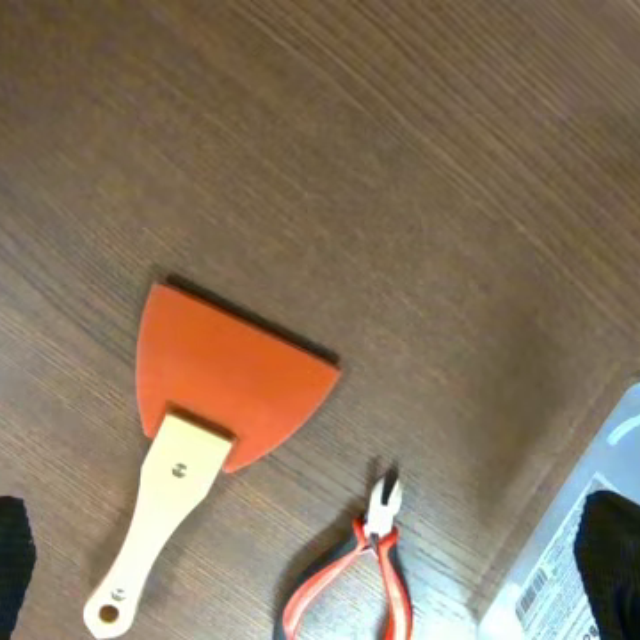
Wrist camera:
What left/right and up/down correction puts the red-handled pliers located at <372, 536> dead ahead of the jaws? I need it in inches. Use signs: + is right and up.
(+1.3, -6.2)
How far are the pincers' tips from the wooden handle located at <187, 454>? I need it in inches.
7.5
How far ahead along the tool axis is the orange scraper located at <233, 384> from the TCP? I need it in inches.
6.5
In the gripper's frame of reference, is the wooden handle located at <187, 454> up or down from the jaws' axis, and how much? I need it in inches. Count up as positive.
-4.2
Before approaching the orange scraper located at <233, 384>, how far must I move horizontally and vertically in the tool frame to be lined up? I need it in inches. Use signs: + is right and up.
(-1.4, -3.0)
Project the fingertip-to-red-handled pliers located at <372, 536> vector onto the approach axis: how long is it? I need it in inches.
5.8
